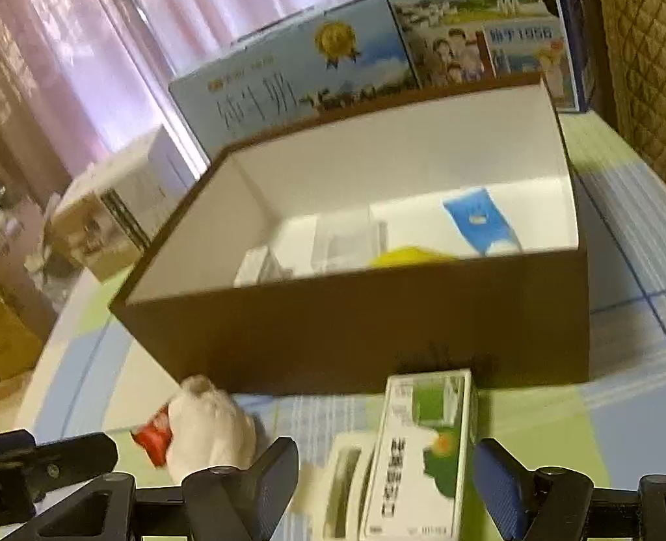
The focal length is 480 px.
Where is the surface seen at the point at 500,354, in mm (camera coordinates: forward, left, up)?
(274, -99, -49)

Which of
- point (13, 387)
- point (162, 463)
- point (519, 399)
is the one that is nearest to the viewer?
point (519, 399)

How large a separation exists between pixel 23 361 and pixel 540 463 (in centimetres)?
137.4

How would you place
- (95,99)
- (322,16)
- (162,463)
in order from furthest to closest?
(95,99)
(322,16)
(162,463)

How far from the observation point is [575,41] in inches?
17.92

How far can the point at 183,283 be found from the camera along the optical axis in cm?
43.3

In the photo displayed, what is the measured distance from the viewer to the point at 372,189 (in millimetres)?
509

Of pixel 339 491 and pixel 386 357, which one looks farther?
pixel 386 357

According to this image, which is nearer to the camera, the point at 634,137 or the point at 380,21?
the point at 380,21

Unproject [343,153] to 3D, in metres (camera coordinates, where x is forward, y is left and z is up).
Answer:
(0.488, -0.009, 0.119)

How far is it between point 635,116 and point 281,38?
485 mm

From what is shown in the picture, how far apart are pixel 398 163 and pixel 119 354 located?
37.5cm

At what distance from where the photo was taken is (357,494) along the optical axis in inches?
10.09

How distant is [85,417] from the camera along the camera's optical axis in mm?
465

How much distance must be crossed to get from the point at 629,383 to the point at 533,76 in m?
0.27

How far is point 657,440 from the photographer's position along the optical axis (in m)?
0.22

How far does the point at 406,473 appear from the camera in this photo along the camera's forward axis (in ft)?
0.83

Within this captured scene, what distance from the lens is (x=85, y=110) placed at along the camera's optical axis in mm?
1490

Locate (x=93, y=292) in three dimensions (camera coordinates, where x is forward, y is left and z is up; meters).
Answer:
(0.671, 0.362, -0.023)

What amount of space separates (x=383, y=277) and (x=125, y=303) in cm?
20.4

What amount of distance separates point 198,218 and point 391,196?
0.20 meters

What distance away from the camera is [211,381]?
15.32 inches

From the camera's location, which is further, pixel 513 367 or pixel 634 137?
pixel 634 137
